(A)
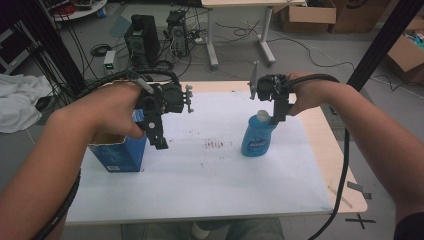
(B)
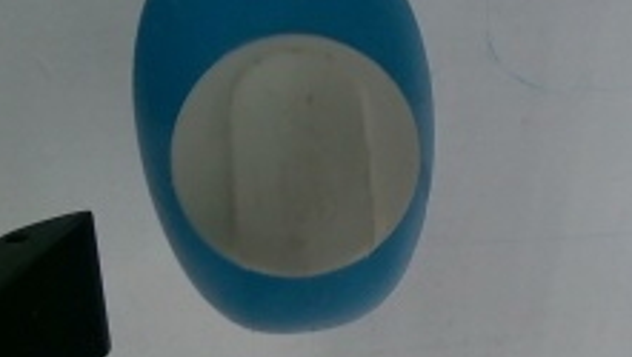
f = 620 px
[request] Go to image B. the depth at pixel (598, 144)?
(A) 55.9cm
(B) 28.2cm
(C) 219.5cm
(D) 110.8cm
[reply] (B) 28.2cm
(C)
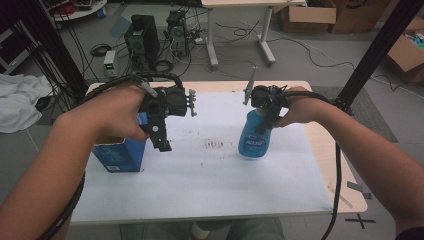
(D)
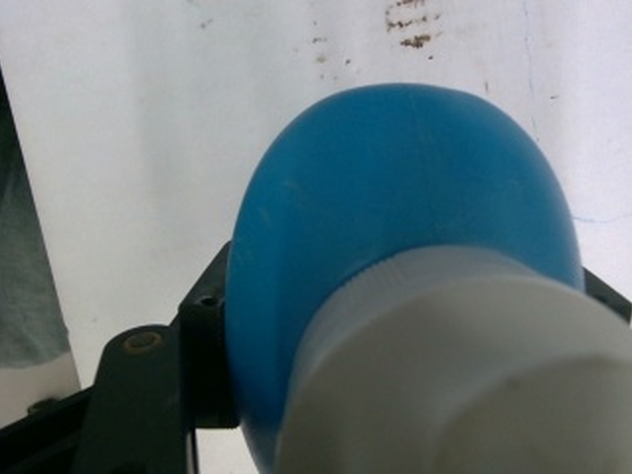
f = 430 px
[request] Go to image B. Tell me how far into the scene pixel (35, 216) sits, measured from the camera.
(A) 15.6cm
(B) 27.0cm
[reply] (B) 27.0cm
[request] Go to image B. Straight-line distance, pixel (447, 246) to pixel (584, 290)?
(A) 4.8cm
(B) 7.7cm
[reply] (B) 7.7cm
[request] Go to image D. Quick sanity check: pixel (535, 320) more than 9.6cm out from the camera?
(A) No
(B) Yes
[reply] (A) No
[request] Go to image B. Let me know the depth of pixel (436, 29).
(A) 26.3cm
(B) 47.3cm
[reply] (A) 26.3cm
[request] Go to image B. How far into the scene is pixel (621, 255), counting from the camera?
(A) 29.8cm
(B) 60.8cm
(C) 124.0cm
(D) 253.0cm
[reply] (A) 29.8cm
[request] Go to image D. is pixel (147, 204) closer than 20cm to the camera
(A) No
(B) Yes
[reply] (A) No
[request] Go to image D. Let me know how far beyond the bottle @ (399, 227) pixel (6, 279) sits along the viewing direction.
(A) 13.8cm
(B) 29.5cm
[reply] (B) 29.5cm
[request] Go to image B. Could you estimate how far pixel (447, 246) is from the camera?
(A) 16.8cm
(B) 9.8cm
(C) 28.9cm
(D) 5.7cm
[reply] (C) 28.9cm
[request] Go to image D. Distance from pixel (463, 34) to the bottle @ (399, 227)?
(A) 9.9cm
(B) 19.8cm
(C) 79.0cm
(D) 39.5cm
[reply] (B) 19.8cm
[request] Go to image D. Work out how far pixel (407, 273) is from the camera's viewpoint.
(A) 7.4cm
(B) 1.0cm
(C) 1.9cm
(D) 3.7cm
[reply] (A) 7.4cm
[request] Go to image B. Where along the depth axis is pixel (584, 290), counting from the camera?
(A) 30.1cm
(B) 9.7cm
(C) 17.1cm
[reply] (A) 30.1cm
